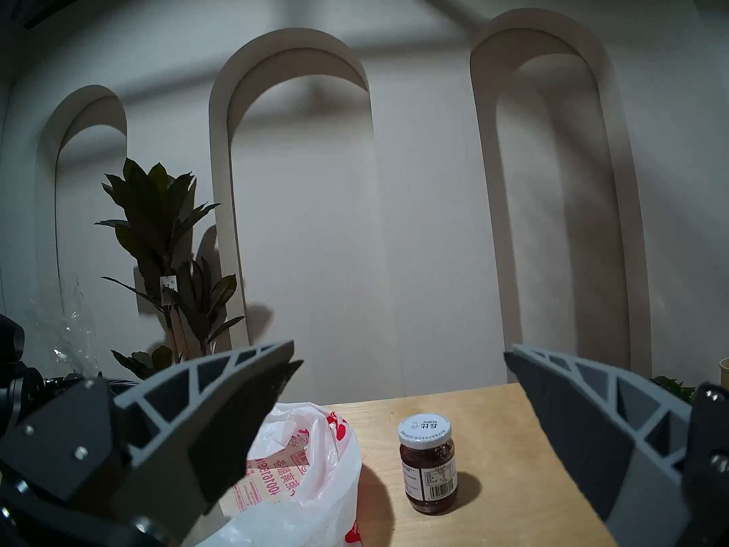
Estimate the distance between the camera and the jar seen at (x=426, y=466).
about 12.1in
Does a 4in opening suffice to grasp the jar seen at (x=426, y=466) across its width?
yes
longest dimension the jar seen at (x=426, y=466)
about 4.1in
